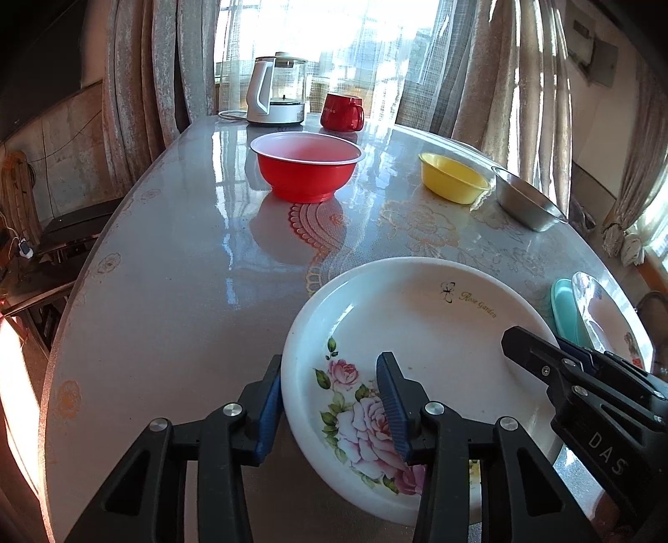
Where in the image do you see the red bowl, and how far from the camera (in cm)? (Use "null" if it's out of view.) (x=307, y=167), 19.4 cm
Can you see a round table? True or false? true
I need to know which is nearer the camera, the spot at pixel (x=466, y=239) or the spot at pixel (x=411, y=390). spot at pixel (x=411, y=390)
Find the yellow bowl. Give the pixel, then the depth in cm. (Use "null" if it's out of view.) (x=453, y=178), 27.4 cm
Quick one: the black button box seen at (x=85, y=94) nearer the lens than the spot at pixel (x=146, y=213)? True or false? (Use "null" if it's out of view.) null
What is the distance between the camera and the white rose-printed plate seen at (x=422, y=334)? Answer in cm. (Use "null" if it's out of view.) 13.6
